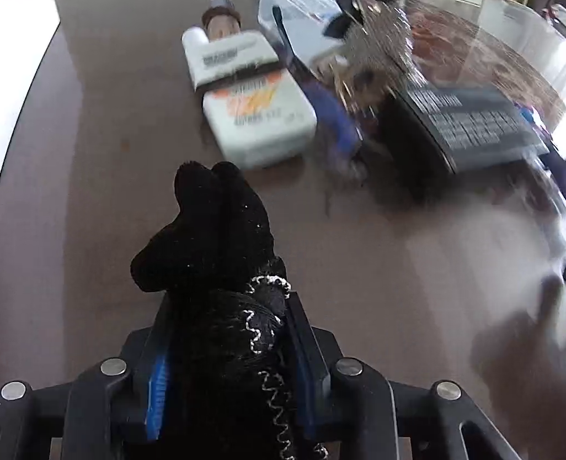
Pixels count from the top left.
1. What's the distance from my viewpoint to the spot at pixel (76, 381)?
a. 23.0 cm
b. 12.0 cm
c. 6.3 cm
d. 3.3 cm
c
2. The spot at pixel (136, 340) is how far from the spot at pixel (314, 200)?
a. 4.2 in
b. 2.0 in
a
